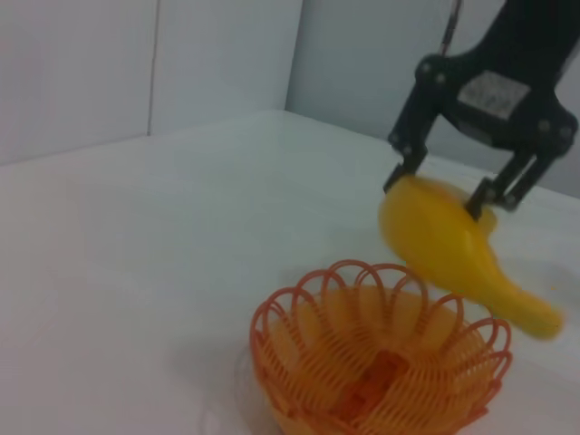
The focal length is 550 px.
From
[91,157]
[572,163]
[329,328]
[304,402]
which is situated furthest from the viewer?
[572,163]

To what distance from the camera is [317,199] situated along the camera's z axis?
61.3cm

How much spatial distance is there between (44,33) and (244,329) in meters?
0.350

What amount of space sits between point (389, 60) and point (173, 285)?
0.667 metres

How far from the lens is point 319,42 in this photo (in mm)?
967

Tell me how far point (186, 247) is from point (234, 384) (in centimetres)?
16.3

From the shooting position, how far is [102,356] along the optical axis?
317mm

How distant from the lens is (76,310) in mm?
351

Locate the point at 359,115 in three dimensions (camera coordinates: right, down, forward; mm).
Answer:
(133, -184, 974)

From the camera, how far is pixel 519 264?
1.814 feet

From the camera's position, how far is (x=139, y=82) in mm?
654

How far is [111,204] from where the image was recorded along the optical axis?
1.641 feet

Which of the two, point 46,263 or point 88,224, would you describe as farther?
point 88,224

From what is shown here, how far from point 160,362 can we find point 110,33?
0.404 m

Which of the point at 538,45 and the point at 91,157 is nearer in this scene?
the point at 538,45

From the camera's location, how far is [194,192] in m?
0.564

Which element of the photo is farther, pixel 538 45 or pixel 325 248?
pixel 325 248

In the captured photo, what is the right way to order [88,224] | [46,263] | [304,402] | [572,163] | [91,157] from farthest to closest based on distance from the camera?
1. [572,163]
2. [91,157]
3. [88,224]
4. [46,263]
5. [304,402]

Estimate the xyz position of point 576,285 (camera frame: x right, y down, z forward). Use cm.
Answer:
(27.9, 6.3, 53.2)

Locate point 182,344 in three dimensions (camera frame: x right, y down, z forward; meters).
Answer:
(-0.062, 0.077, 0.340)

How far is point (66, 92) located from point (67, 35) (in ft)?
0.184

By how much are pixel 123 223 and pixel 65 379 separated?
19.4cm

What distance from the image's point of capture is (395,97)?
94.0 centimetres
